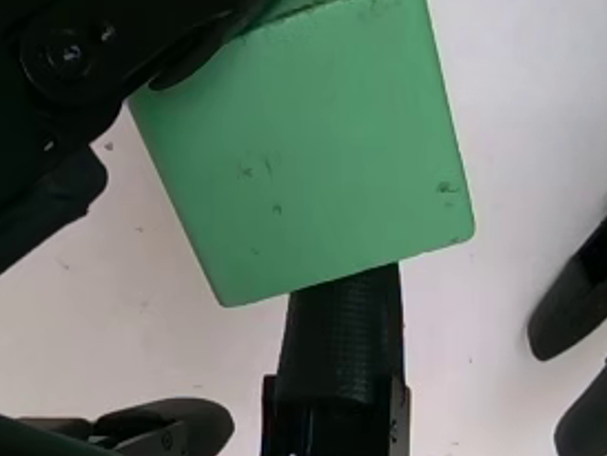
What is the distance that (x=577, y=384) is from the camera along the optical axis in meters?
0.39

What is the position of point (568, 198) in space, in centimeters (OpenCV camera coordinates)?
(9.6, -1.0, 33.5)

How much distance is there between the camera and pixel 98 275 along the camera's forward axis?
0.33 meters

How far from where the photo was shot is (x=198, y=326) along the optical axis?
35.2cm

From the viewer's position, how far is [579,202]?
1.107 feet

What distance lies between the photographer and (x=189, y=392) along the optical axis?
1.220 ft

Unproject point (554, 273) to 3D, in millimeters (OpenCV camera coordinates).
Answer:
(98, 19, 356)

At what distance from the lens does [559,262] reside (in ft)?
1.16

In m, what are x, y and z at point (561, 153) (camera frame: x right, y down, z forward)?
(0.090, -0.026, 0.324)

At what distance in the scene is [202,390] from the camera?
1.220ft

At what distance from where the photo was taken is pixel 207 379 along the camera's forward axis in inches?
14.52

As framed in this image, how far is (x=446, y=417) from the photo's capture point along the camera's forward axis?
39.7 centimetres
